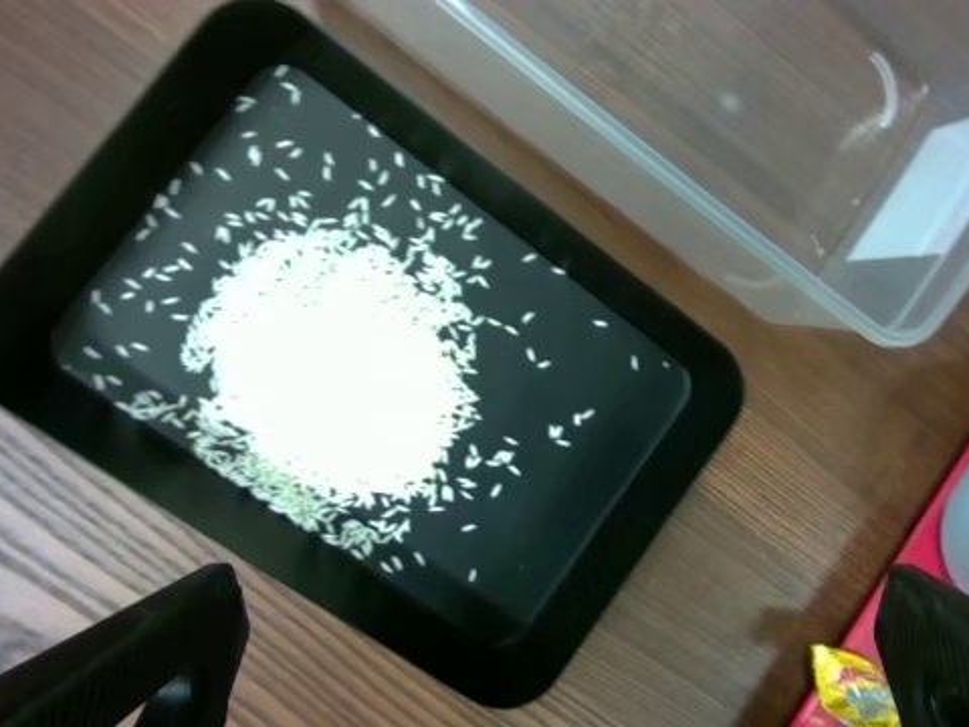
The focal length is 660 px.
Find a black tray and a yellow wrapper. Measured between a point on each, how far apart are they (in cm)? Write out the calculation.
Black tray: pixel (491, 633), depth ≈ 31.3 cm
Yellow wrapper: pixel (854, 693), depth ≈ 33.9 cm
Offset across the image ≈ 19.1 cm
Depth offset = 33.9 - 31.3 = 2.6 cm
Total distance = √(offset across the image² + depth offset²) = √(19.1² + 2.6²) = 19.3 cm
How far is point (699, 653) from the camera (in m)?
0.335
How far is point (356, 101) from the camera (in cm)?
29.1
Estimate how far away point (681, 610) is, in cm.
33.3
